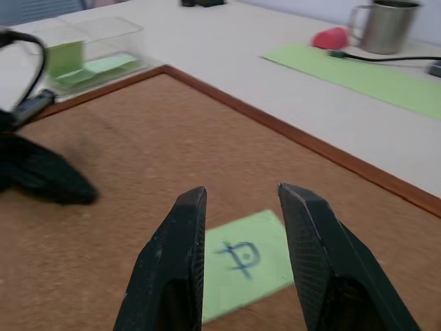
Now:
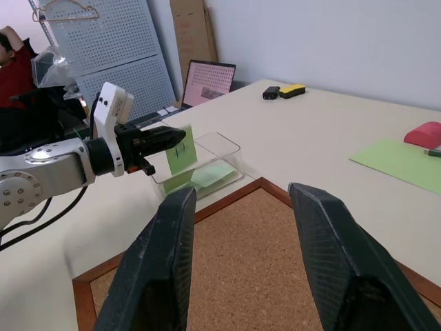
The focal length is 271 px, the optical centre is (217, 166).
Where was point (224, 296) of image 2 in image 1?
[106, 164]
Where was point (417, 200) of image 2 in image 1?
[316, 87]
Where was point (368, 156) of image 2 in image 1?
[277, 55]
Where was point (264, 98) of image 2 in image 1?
[182, 4]
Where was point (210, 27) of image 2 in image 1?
out of view
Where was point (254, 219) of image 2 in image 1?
[152, 99]
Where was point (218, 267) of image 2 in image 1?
[103, 140]
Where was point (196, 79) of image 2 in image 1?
out of view
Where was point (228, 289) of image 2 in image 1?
[112, 157]
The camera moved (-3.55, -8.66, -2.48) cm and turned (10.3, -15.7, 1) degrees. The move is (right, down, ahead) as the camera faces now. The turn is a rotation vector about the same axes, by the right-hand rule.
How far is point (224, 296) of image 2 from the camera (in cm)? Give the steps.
Same point in image 1: (106, 164)
Lens distortion: small
Without the rotation = (106, 164) rotated by (-10.3, 15.7, -1) degrees = (185, 213)
Disparity in y = 213 - 296 = -83 px
Pixels from centre = 213 - 166 = 47 px
Depth = (focal length * move down - pixels from centre * move ahead) / disparity = (271 * (-8.66) - 47 * (-2.48)) / (-83) = (-2346.86 - (-116.56)) / (-83) = -2230.3 / (-83) = 26.9 cm
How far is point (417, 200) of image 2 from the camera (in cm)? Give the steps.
Same point in image 1: (316, 87)
Lens distortion: small
Without the rotation = (316, 87) rotated by (-10.3, 15.7, -1) degrees = (405, 128)
Disparity in y = 128 - 200 = -72 px
Pixels from centre = 128 - 166 = -38 px
Depth = (focal length * move down - pixels from centre * move ahead) / disparity = (271 * (-8.66) - (-38) * (-2.48)) / (-72) = (-2346.86 - 94.24) / (-72) = -2441.1 / (-72) = 33.9 cm
